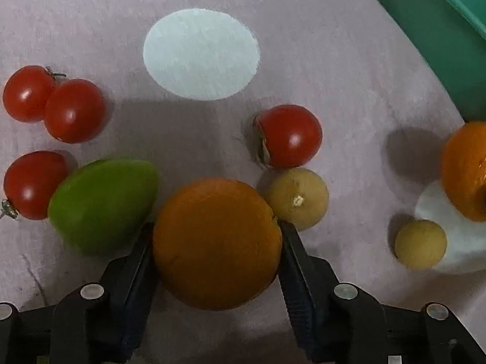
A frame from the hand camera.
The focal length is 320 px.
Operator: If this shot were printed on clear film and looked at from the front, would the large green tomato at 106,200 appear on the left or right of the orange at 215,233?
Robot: left
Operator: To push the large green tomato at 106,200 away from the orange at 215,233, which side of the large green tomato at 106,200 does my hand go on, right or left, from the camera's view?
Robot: right
